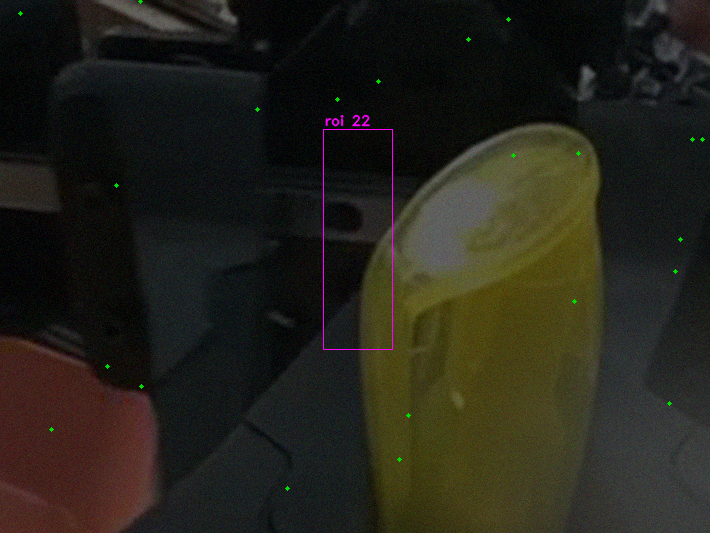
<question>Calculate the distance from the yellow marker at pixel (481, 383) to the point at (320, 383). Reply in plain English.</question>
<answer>From the yellow marker at pixel (481, 383) to the point at (320, 383) it is 0.8 inches.</answer>
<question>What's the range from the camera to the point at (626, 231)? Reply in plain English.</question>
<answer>The estimated depth of the point at (626, 231) from the camera is 5.4 inches.</answer>
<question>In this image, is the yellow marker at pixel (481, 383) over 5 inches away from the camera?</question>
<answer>no</answer>
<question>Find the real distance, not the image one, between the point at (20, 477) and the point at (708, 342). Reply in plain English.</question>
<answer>Taking depth into account, the point at (20, 477) and the point at (708, 342) are 18.6 inches apart.</answer>
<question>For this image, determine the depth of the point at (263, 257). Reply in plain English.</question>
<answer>The scene depth at the point at (263, 257) is 5.6 inches.</answer>
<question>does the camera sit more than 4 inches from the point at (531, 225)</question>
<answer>no</answer>
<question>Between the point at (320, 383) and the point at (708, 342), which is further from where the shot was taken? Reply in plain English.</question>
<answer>Comparing the point at (708, 342) with the point at (320, 383), the object at greater depth is the point at (708, 342).</answer>
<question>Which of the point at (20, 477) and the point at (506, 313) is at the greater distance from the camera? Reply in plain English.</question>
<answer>Of the point at (20, 477) and the point at (506, 313), the camera is farther from the point at (20, 477).</answer>
